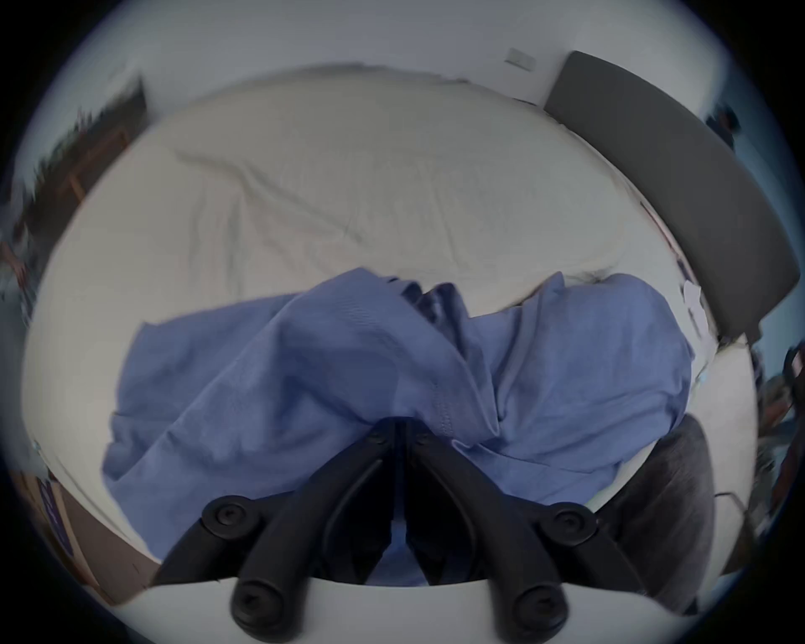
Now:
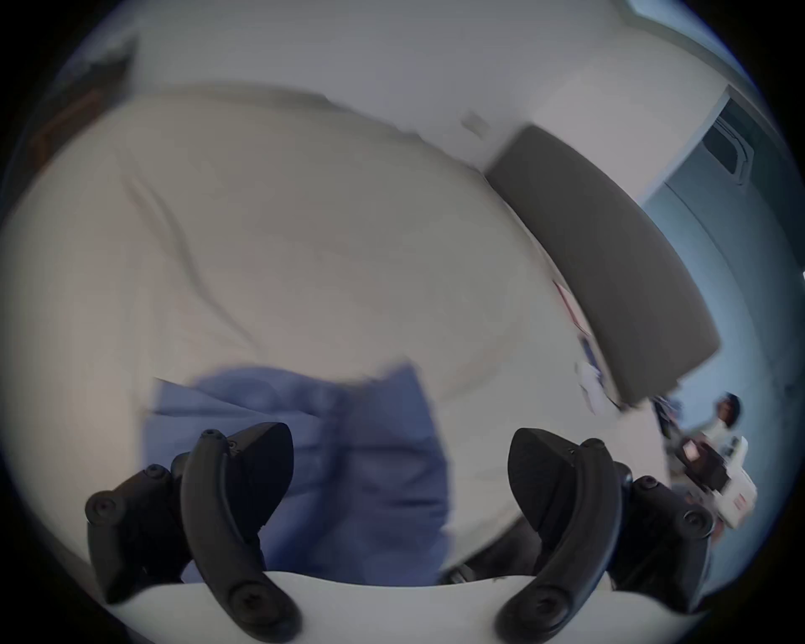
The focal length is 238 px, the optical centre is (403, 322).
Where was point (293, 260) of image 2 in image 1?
[384, 163]
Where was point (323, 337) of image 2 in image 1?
[436, 219]
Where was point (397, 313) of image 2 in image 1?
[507, 204]
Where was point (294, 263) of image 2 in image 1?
[385, 164]
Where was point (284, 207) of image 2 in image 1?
[360, 130]
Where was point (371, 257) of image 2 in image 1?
[463, 160]
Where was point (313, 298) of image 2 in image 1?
[415, 188]
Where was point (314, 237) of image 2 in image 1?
[400, 146]
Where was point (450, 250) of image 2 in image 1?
[538, 161]
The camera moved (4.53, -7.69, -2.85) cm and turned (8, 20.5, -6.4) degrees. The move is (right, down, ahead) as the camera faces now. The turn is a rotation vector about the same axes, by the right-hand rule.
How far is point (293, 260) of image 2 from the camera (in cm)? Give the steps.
Match in image 1: (384, 163)
Lens distortion: too large to triangulate
Depth ≈ 25.8 cm
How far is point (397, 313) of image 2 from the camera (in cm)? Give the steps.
Match in image 1: (507, 204)
Lens distortion: too large to triangulate
Depth ≈ 30.1 cm
